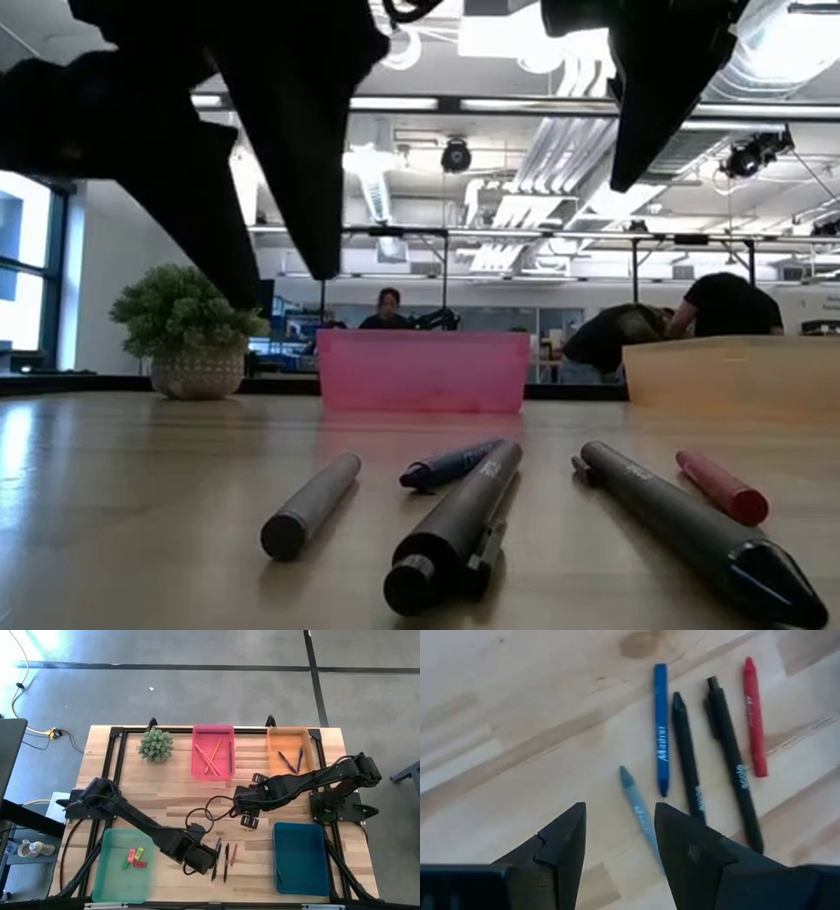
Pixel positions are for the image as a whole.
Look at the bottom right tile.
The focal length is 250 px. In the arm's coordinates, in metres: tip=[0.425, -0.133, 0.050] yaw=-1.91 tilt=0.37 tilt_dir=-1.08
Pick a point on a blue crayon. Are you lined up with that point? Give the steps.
Blue crayon: at (661, 728)
Spot straight below the gripper: (593, 793)
Offset right in the image ≈ 0.045 m
Offset up in the image ≈ 0.043 m
Image right, in the arm's axes = (cos(yaw), sin(yaw)) = (cos(-1.91), sin(-1.91)) = (-0.333, -0.943)
Image up, in the arm's axes = (-sin(yaw), cos(yaw)) = (0.943, -0.333)
Move = offset right × image right + offset up × image up = 0.045 × (-0.333, -0.943) + 0.043 × (0.943, -0.333) = (0.026, -0.057) m
Goal = tip + move = (0.425, -0.133) + (0.026, -0.057) = (0.451, -0.190) m
Distance to move = √(0.026² + (-0.057)²) = 0.063 m
Lined up (within 0.02 m)? 0.063 ≥ 0.02, so no
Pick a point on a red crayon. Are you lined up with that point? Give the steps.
Red crayon: at (754, 717)
Spot straight below the gripper: (593, 793)
Offset right in the image ≈ 0.121 m
Offset up in the image ≈ 0.052 m
Image right, in the arm's axes = (cos(yaw), sin(yaw)) = (cos(-1.91), sin(-1.91)) = (-0.333, -0.943)
Image up, in the arm's axes = (-sin(yaw), cos(yaw)) = (0.943, -0.333)
Move = offset right × image right + offset up × image up = 0.121 × (-0.333, -0.943) + 0.052 × (0.943, -0.333) = (0.009, -0.131) m
Goal = tip + move = (0.425, -0.133) + (0.009, -0.131) = (0.434, -0.264) m
Distance to move = √(0.009² + (-0.131)²) = 0.131 m
Lined up (within 0.02 m)? 0.131 ≥ 0.02, so no
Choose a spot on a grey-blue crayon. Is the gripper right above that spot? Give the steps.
Grey-blue crayon: at (637, 807)
Spot straight below the gripper: (593, 793)
Offset right in the image ≈ 0.031 m
Offset up in the image ≈ -0.011 m
Image right, in the arm's axes = (cos(yaw), sin(yaw)) = (cos(-1.91), sin(-1.91)) = (-0.333, -0.943)
Image up, in the arm's axes = (-sin(yaw), cos(yaw)) = (0.943, -0.333)
Move = offset right × image right + offset up × image up = 0.031 × (-0.333, -0.943) + (-0.011) × (0.943, -0.333) = (-0.021, -0.026) m
Goal = tip + move = (0.425, -0.133) + (-0.021, -0.026) = (0.404, -0.159) m
Distance to move = √((-0.021)² + (-0.026)²) = 0.033 m
Lined up (within 0.02 m)? 0.033 ≥ 0.02, so no
